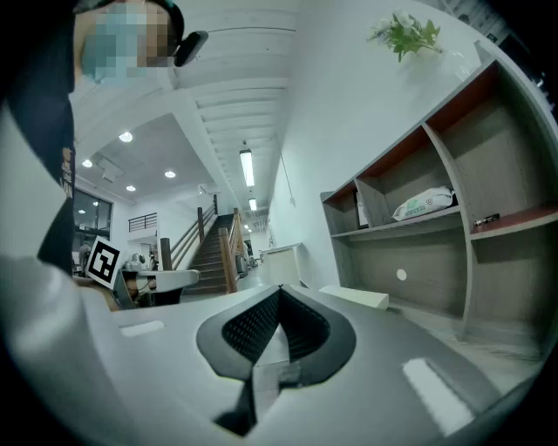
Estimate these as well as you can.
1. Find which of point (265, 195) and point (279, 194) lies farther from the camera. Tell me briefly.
My answer is point (265, 195).
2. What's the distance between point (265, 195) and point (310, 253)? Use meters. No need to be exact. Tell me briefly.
Roughly 3.6 m.
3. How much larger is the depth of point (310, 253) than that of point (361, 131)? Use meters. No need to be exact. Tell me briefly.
Estimated 1.0 m.
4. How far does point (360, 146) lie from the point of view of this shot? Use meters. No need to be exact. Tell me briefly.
Roughly 0.5 m.
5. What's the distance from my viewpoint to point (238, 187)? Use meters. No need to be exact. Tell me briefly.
About 3.8 m.
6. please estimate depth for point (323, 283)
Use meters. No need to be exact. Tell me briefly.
I'd say 1.2 m.
